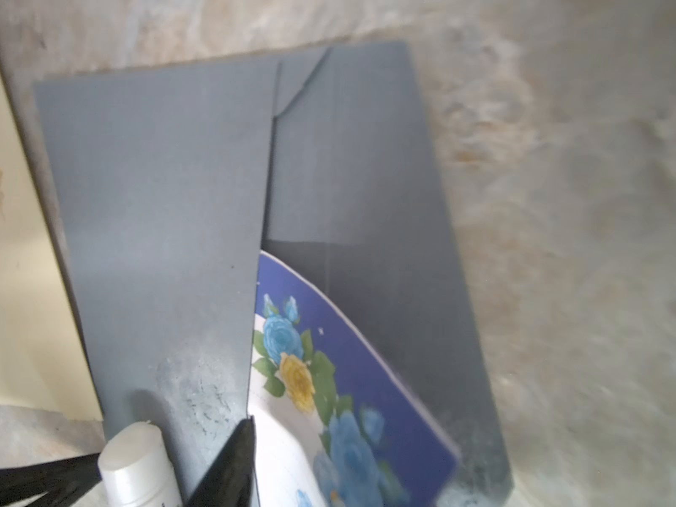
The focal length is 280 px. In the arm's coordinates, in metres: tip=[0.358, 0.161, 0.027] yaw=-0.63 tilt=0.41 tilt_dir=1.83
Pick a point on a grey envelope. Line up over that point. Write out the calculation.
Grey envelope: pixel (157, 220)
Spot straight below the gripper: (308, 415)
Gap right in the image ≈ -0.056 m
Gap up in the image ≈ 0.065 m
Image right, in the arm's axes = (cos(yaw), sin(yaw)) = (cos(-0.63), sin(-0.63)) = (0.808, -0.589)
Image up, in the arm's axes = (-sin(yaw), cos(yaw)) = (0.589, 0.808)
Move = gap right × image right + gap up × image up = -0.056 × (0.808, -0.589) + 0.065 × (0.589, 0.808) = (-0.007, 0.086) m
Goal = tip + move = (0.358, 0.161) + (-0.007, 0.086) = (0.351, 0.247) m
Distance to move = √((-0.007)² + 0.086²) = 0.086 m
Lined up before moving (within 0.02 m)? 0.086 ≥ 0.02, so no
